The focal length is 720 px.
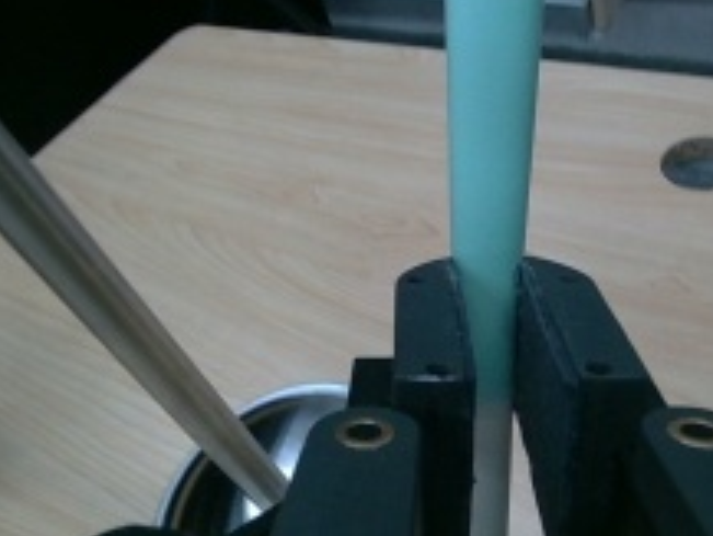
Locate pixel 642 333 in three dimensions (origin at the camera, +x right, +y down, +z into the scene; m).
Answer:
(0.147, 0.034, 0.354)

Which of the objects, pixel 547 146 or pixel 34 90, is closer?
pixel 547 146

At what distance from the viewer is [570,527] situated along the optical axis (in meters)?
0.077

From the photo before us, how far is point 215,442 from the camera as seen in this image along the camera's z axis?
28.8 centimetres

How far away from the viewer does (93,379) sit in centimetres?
46.0

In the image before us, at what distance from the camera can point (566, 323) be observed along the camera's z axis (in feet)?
0.273

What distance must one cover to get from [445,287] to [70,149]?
0.633m

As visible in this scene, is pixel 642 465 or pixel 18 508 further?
pixel 18 508

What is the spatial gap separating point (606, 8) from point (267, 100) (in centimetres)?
117.5

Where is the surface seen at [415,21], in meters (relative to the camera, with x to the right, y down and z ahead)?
(0.148, -0.597, 1.727)

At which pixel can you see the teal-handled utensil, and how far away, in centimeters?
(494,77), 8.5 centimeters

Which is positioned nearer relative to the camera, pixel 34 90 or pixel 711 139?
pixel 711 139

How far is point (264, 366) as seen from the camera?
1.388ft

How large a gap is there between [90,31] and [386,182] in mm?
1177

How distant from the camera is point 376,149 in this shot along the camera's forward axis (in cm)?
52.5

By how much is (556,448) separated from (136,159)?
0.585 meters

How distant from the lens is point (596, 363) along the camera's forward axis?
75 millimetres

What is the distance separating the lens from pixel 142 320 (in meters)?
0.244
